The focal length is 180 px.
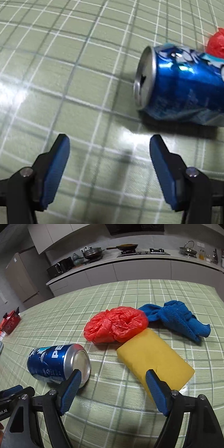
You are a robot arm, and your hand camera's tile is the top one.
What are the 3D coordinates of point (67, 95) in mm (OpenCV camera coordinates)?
(-41, -14, 157)

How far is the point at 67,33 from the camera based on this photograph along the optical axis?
17.9 centimetres

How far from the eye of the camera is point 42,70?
0.16 meters

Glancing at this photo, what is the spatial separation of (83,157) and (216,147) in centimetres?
13.8

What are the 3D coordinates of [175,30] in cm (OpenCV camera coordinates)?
(8.8, -11.0, 21.0)

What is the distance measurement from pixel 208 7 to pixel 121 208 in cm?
35.1

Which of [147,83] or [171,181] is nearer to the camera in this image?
[171,181]

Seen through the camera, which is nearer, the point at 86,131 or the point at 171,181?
the point at 171,181

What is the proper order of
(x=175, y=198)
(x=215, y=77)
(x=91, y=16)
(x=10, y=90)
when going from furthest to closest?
(x=91, y=16)
(x=10, y=90)
(x=215, y=77)
(x=175, y=198)

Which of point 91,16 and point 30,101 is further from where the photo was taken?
point 91,16

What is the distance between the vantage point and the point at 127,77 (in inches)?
6.80

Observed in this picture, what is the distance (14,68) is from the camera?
156 mm

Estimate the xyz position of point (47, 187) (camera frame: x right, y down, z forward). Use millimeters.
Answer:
(-30, 37, 75)

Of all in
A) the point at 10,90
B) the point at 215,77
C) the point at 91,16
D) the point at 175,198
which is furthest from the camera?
the point at 91,16

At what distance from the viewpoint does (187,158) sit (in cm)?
15.6

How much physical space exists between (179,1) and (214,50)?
0.13m

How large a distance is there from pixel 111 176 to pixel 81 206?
37 mm

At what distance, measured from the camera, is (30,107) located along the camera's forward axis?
0.15 meters

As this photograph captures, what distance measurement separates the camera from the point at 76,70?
0.17 meters

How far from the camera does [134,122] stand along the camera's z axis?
0.16m

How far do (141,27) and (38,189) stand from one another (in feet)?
0.67

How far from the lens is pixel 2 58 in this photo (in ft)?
0.52
